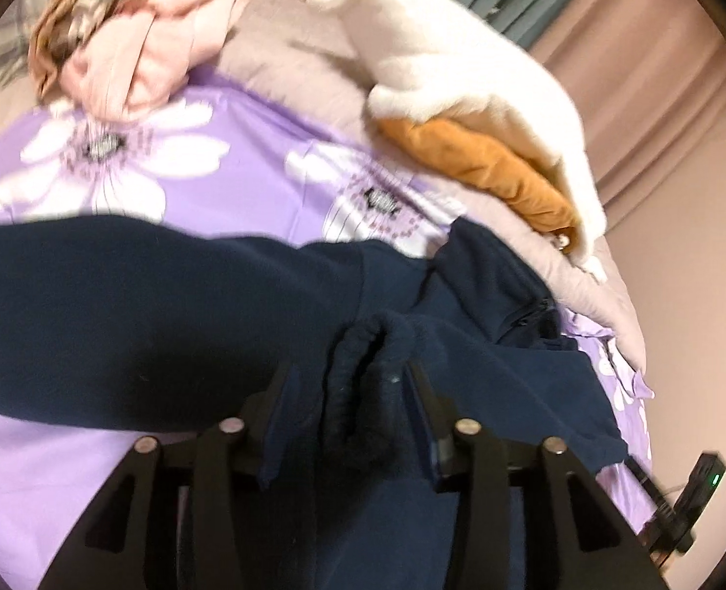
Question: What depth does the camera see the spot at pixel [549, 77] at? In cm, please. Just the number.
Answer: 29.5

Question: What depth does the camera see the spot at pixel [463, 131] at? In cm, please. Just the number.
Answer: 28.3

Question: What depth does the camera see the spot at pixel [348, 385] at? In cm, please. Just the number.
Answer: 15.3

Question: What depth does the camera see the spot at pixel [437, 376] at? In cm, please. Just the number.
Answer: 17.2

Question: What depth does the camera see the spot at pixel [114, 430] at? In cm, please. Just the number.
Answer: 10.4

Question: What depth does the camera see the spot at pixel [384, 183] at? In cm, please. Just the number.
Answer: 31.9

